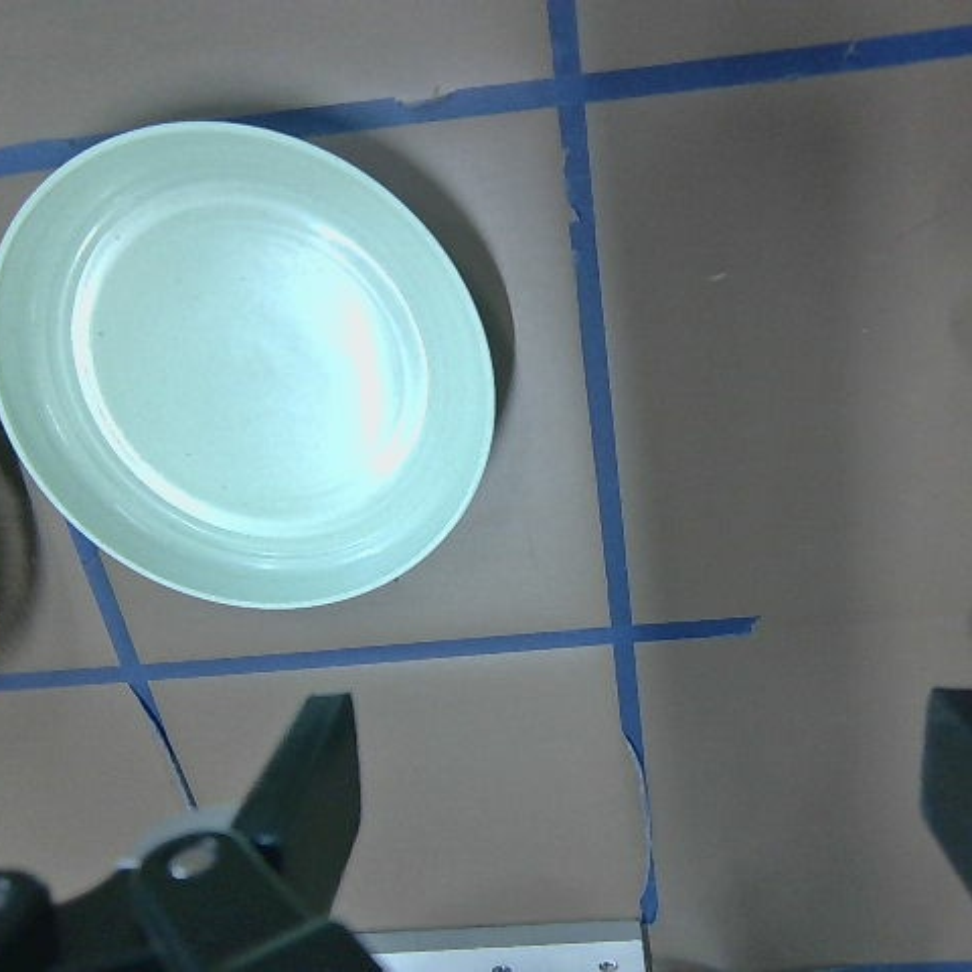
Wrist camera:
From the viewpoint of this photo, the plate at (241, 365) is 38.0 centimeters away.
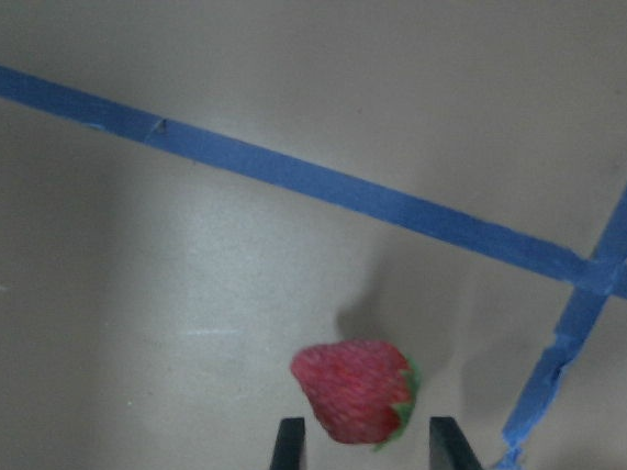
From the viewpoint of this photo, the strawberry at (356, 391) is 14.3 centimeters away.
